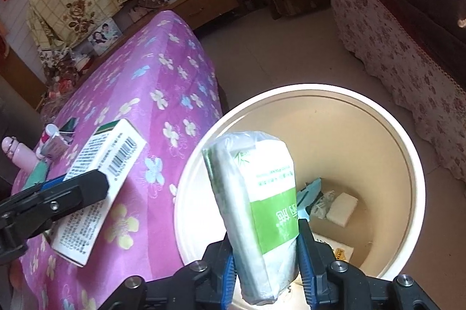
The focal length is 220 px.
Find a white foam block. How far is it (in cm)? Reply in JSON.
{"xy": [343, 204], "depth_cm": 39.7}
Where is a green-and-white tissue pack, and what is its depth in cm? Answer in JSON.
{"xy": [251, 168], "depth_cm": 9.1}
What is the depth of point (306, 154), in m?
0.358
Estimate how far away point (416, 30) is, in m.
0.271
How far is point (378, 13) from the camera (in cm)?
38.6
